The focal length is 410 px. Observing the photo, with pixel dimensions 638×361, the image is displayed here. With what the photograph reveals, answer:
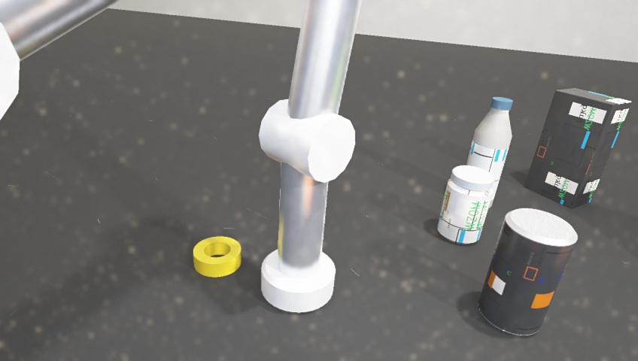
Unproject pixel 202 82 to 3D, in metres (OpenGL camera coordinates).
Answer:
(-0.380, 0.321, -1.337)

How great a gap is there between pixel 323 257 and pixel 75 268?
0.29 metres

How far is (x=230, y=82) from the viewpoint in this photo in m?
1.37

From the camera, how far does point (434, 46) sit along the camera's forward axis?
8.870 feet

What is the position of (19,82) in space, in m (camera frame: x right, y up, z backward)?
(-0.859, 0.282, -1.175)

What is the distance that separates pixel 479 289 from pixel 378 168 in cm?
35.3

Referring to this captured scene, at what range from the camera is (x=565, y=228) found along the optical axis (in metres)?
0.40

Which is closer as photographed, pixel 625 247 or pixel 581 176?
pixel 625 247

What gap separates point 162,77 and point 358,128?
73.8cm

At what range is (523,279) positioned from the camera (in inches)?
15.85

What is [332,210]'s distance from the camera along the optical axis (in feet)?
2.12

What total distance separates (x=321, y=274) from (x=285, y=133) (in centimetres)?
16.7

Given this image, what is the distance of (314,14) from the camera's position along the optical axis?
34.0 centimetres

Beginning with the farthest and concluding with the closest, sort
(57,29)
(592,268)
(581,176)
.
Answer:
(581,176) > (592,268) > (57,29)

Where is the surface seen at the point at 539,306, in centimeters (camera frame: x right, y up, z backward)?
(22.3, -12.7, -41.2)

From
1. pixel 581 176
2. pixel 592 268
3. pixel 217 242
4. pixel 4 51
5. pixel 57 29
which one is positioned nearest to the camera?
pixel 4 51

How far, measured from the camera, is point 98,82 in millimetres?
1240

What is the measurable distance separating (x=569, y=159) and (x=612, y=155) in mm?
400

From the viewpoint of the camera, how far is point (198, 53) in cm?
182.1

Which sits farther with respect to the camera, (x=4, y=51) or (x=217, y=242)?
(x=217, y=242)

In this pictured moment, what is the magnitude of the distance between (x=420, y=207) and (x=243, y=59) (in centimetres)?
133.1

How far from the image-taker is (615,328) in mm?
455

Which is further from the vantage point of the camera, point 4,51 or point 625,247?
point 625,247
